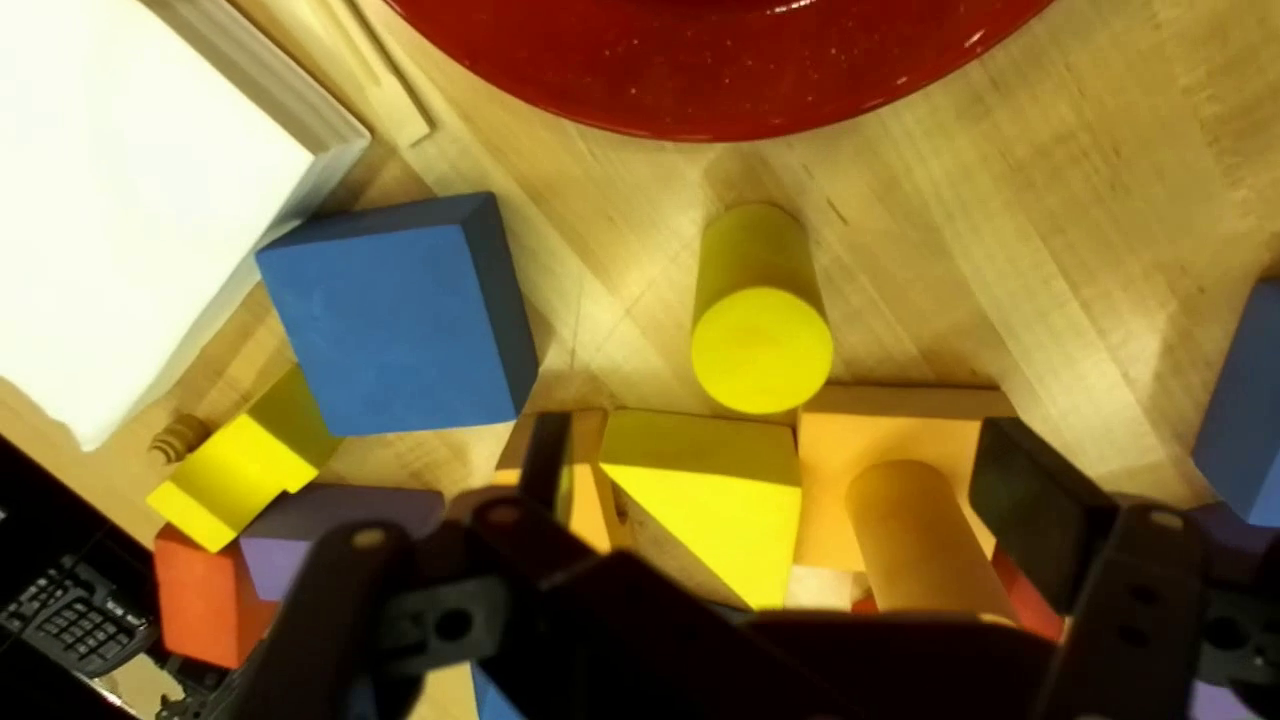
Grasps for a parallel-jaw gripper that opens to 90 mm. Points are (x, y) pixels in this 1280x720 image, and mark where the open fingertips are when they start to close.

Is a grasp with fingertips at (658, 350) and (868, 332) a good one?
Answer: Yes

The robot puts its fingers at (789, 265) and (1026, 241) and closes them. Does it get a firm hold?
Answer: No

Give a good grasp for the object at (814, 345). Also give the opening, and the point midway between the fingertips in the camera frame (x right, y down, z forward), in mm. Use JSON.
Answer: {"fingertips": [[660, 309], [858, 298]], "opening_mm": 59, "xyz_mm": [35, -17, 220]}

